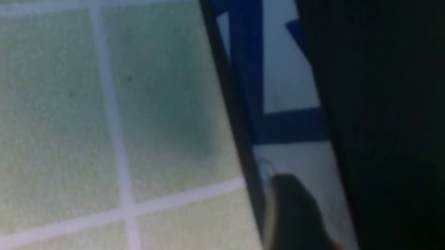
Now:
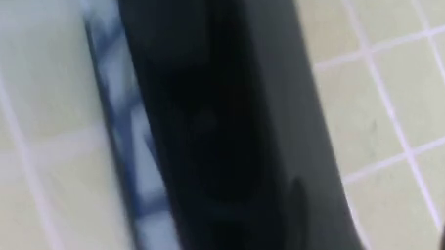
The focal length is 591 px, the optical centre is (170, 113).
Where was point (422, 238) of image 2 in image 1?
out of view
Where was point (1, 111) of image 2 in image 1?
out of view
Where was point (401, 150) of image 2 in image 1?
out of view
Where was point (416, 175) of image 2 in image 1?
out of view
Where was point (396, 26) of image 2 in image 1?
out of view
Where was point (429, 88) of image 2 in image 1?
out of view
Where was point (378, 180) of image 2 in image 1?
out of view
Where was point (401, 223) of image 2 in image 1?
out of view
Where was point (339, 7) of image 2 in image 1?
out of view
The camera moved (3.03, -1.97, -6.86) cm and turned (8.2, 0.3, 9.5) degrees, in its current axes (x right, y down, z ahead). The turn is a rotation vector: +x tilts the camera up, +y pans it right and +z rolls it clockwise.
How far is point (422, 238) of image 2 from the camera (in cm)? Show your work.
Match in image 1: out of view, so can't triangulate
Depth: about 25.5 cm
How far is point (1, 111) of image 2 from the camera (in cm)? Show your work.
Match in image 1: out of view, so can't triangulate
Depth: about 21.1 cm
